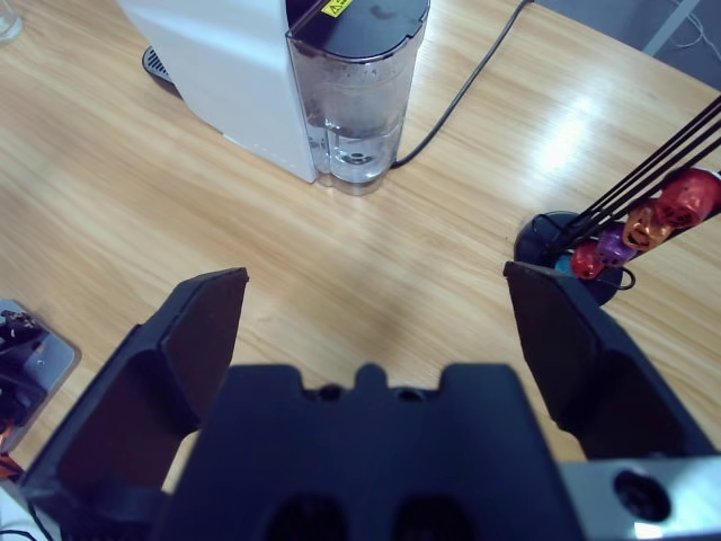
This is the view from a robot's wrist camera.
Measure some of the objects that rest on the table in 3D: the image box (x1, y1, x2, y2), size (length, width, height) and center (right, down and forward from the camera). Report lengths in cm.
clear glass: [288, 28, 424, 186], [9.0, 2.9, 16.1], [-0.2, -12.1, 30.9] cm

